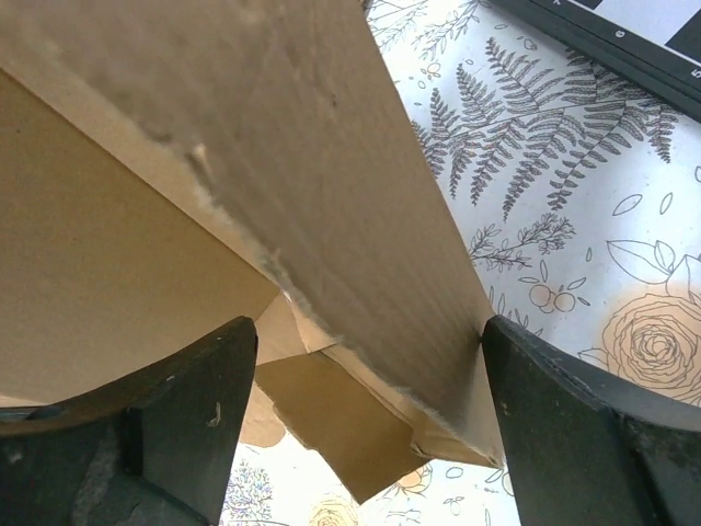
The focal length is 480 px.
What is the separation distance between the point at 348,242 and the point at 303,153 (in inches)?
0.79

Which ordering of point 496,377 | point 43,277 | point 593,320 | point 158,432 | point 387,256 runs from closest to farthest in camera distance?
point 158,432 → point 387,256 → point 496,377 → point 43,277 → point 593,320

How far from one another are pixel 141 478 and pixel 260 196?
0.05 m

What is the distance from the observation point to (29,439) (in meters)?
0.05

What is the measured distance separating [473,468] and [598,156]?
14.2 centimetres

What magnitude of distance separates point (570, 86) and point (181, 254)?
18.6 centimetres

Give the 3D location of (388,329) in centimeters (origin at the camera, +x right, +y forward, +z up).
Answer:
(0.9, 10.6, -1.5)

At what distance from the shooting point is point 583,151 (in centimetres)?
20.1

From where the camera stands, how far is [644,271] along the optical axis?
0.574 ft

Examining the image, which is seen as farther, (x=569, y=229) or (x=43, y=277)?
(x=569, y=229)

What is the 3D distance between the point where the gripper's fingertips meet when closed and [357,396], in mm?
72

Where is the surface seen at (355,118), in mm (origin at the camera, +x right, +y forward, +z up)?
(1, 96, 29)

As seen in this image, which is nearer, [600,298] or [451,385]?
[451,385]

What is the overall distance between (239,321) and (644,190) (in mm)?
162

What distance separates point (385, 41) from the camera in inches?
11.59

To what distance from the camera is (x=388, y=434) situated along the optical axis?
0.633ft

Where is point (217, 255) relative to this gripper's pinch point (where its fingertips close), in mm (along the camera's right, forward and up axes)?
(-63, 58, 23)

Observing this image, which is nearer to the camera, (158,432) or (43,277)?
(158,432)

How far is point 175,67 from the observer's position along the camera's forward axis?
6.5 cm

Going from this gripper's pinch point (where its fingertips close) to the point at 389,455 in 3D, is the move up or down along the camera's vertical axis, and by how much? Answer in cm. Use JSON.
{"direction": "down", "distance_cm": 5.6}

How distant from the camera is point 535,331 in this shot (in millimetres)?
195

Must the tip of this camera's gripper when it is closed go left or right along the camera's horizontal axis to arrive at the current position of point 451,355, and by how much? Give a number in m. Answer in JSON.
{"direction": "right", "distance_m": 0.023}

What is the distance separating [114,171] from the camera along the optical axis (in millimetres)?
158

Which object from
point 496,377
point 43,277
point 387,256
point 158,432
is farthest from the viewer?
point 43,277

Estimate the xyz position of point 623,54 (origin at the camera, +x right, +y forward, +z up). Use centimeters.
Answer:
(10.7, 17.9, 8.1)

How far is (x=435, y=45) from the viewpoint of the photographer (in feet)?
0.88
